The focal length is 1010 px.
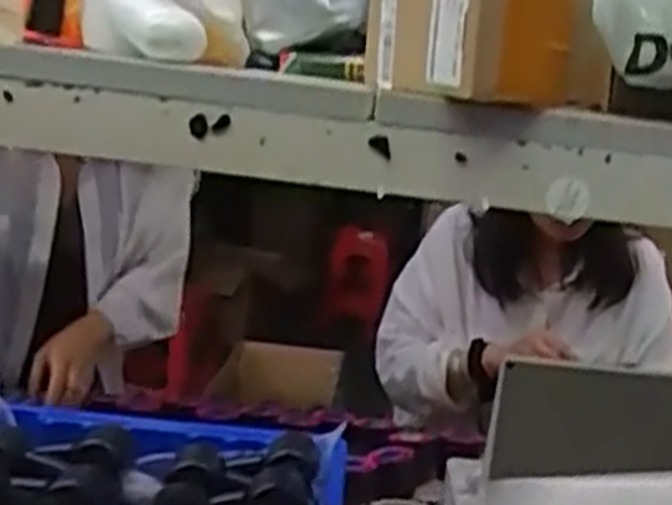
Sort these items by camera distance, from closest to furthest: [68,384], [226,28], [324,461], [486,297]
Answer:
1. [226,28]
2. [324,461]
3. [68,384]
4. [486,297]

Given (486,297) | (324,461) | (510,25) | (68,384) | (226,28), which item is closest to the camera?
(510,25)

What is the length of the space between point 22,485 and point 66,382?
30.9cm

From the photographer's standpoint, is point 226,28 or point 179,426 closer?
point 226,28

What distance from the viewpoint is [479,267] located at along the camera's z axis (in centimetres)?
152.9

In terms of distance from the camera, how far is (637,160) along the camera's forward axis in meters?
0.575

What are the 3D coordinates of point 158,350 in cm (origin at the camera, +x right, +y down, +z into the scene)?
(-50.8, 28.3, 292.9)

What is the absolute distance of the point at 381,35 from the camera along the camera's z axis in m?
0.631

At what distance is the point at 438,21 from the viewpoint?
1.873ft

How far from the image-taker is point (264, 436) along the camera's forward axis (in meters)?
1.085

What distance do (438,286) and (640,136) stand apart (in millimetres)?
1030

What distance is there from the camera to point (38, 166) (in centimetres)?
116.6

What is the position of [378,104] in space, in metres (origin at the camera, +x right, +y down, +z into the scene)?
(0.025, -0.084, 0.584)

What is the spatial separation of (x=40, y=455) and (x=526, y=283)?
78.0 cm

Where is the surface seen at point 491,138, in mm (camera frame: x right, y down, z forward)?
(89, -65, 579)

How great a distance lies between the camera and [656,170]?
576 mm

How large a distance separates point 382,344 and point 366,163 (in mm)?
988

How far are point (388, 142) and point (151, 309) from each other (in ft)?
2.928

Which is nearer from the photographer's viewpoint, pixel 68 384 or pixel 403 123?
pixel 403 123

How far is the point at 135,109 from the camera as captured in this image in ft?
1.985

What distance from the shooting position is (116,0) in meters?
0.679

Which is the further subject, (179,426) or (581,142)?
(179,426)

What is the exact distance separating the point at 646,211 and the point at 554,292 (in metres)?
0.972
